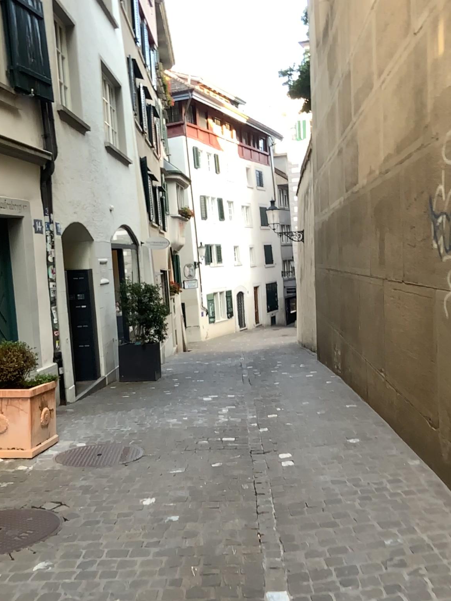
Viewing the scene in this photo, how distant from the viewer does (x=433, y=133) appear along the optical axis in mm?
3679

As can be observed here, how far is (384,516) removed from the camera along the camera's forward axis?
334 cm

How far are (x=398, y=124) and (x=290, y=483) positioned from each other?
2.71 meters

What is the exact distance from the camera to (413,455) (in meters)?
4.43

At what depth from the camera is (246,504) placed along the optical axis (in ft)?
12.1

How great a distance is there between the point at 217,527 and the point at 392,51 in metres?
3.63

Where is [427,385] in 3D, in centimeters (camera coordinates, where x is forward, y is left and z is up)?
(405, -132, -55)

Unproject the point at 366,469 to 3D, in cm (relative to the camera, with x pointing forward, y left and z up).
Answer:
(417, -94, -113)

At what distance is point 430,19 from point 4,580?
3.76m

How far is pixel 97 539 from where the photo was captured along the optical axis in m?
3.28

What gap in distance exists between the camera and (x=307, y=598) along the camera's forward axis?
2557 millimetres

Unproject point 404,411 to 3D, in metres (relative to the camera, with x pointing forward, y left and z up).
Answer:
(4.76, -1.37, -0.85)

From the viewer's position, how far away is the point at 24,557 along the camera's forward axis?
122 inches

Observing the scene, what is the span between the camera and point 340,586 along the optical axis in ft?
8.63

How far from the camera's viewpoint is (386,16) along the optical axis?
4.90 m
